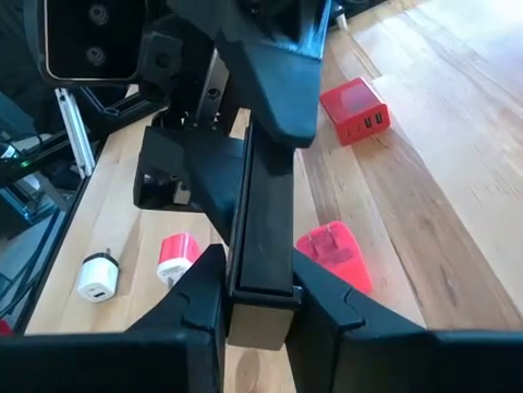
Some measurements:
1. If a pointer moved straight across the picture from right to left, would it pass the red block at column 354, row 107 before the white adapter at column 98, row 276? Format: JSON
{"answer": "yes"}
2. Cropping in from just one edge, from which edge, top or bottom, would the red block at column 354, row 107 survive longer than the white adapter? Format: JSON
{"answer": "bottom"}
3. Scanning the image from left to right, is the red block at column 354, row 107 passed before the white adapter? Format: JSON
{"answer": "no"}
